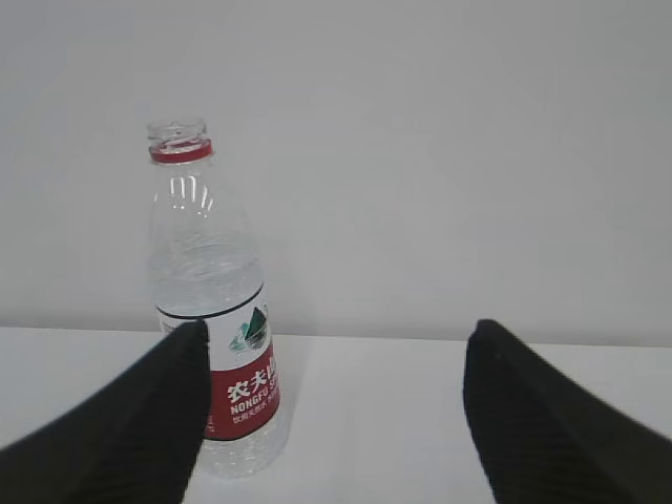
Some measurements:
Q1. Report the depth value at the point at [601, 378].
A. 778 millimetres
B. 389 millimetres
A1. B.

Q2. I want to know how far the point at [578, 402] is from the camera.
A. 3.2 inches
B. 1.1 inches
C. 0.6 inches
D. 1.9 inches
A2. A.

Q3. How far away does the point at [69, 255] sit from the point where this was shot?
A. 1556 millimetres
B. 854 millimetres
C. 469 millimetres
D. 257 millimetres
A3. C.

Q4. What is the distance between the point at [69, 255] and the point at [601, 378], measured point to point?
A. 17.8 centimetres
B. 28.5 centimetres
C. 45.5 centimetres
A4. C.

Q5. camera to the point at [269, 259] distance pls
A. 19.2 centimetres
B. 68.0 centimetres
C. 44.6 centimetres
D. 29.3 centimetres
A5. C.

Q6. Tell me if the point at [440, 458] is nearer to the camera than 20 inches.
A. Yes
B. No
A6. A.

